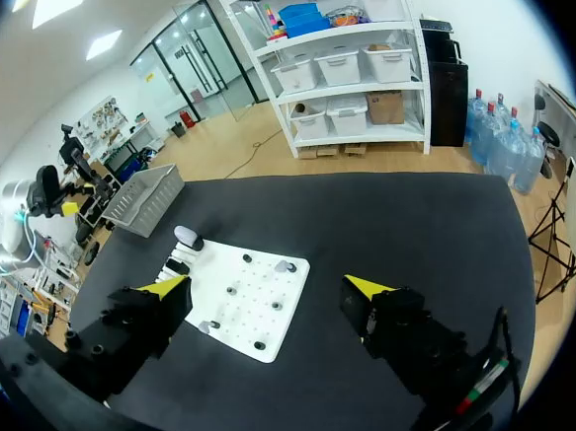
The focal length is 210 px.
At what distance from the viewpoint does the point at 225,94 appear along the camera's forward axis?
10.232ft

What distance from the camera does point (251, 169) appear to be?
197.7 centimetres

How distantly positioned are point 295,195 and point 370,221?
0.512 feet

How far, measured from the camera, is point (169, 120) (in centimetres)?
402.7

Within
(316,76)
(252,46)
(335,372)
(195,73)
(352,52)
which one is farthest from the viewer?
(195,73)

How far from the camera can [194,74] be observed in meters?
3.091

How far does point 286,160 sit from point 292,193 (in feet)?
5.018

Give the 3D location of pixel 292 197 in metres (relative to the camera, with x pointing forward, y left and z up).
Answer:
(0.405, -0.010, 0.034)

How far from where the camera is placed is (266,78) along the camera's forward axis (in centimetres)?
127.7

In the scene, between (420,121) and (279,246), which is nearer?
(279,246)

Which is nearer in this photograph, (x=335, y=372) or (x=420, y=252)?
(x=335, y=372)

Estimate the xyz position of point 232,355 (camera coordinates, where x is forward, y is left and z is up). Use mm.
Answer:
(239, 74, -200)

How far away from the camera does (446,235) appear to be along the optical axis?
0.805ft

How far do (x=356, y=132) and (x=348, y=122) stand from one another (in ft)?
0.359

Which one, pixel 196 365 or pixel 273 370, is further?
pixel 196 365

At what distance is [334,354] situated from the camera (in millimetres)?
207

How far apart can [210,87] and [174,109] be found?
1181mm

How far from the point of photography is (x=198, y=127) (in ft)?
12.121

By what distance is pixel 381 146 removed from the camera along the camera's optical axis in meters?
1.550

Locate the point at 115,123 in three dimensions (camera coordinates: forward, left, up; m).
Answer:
(2.805, 3.444, 1.823)

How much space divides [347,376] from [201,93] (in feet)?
15.038

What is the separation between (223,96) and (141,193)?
3.126m

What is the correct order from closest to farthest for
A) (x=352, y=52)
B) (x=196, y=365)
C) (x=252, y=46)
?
(x=196, y=365), (x=352, y=52), (x=252, y=46)
